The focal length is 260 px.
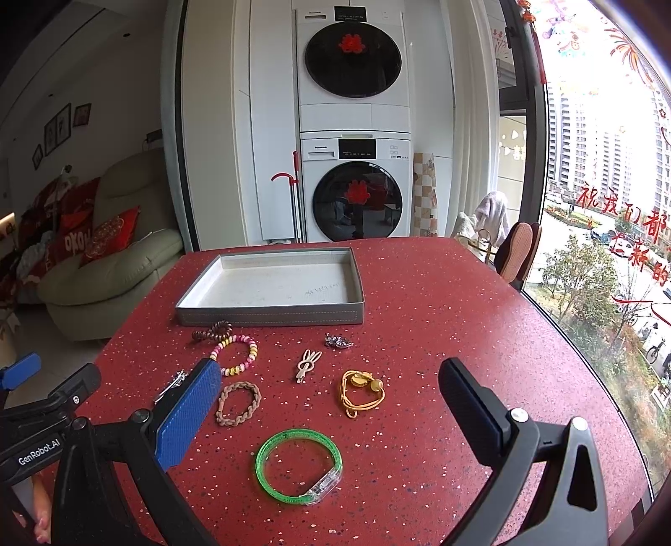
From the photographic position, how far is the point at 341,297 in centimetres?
42.4

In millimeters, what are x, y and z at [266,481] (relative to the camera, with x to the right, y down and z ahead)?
(-52, 162, 167)

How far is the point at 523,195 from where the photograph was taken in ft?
2.944

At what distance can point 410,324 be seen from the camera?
0.361 metres

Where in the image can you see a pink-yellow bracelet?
(237, 353)

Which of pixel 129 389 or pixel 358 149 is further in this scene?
pixel 358 149

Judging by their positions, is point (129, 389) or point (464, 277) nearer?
point (129, 389)

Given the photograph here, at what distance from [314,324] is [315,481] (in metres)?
0.223

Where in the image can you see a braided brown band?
(238, 402)

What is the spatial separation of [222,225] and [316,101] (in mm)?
800

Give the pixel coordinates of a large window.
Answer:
(608, 189)

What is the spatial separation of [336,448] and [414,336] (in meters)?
0.196

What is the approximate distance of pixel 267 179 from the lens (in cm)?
132.1

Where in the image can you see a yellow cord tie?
(361,391)

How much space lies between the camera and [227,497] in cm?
15.6

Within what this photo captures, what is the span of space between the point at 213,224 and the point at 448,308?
109.8 centimetres

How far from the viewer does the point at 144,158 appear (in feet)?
4.051

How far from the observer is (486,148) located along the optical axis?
2.953 ft

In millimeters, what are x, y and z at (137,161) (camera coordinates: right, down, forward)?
(-1282, -845, 1225)

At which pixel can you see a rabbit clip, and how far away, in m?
[308, 363], 0.300 m

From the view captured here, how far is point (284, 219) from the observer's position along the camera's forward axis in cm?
144.3

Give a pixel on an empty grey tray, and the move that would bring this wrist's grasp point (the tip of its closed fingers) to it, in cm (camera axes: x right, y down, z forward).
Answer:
(269,316), offset (-8.5, 0.5, 23.0)

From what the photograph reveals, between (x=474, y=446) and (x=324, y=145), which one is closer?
(x=474, y=446)
